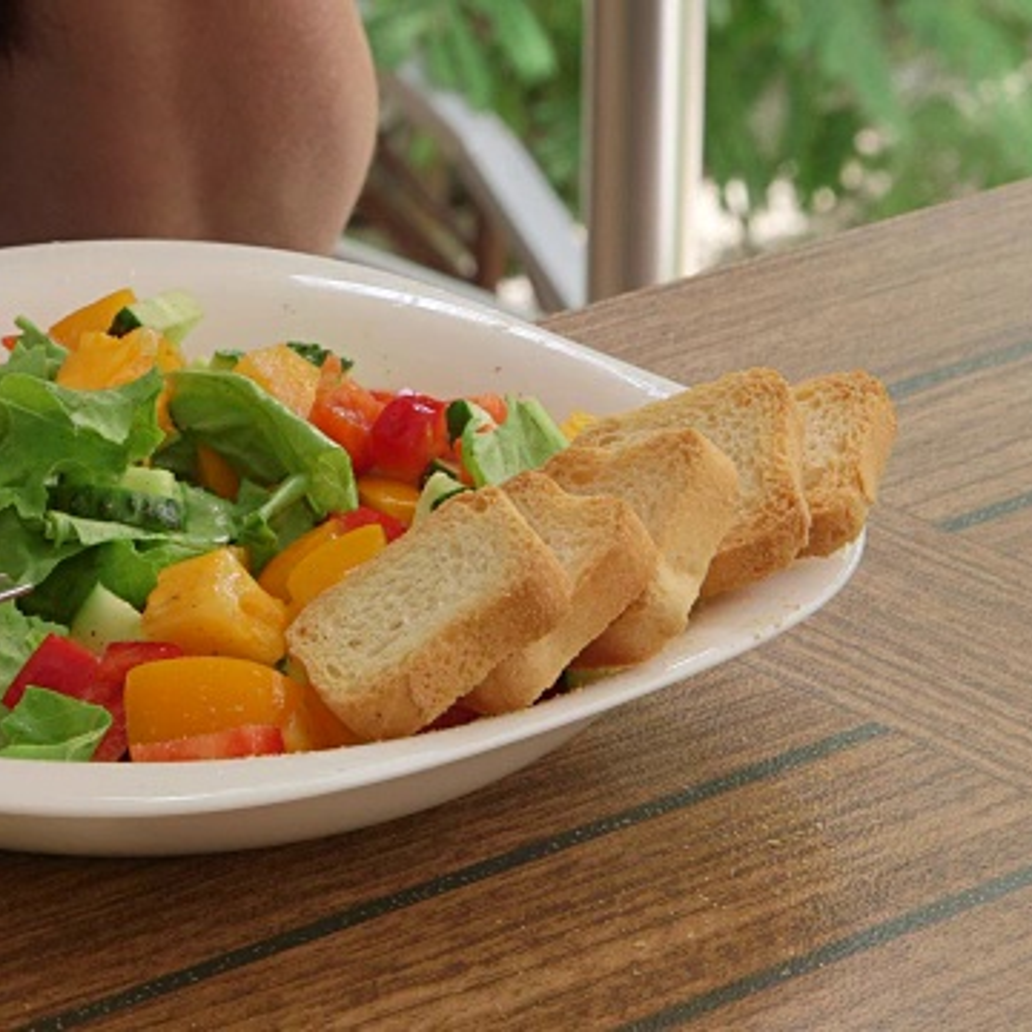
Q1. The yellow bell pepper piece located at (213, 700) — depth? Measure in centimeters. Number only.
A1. 68.5

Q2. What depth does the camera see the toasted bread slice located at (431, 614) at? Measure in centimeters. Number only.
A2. 68.3

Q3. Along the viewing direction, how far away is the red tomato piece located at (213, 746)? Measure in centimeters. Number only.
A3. 67.7

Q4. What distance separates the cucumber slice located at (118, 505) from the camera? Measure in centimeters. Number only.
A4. 75.1

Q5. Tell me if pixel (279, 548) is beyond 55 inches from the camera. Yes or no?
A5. no

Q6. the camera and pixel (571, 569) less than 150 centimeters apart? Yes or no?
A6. yes

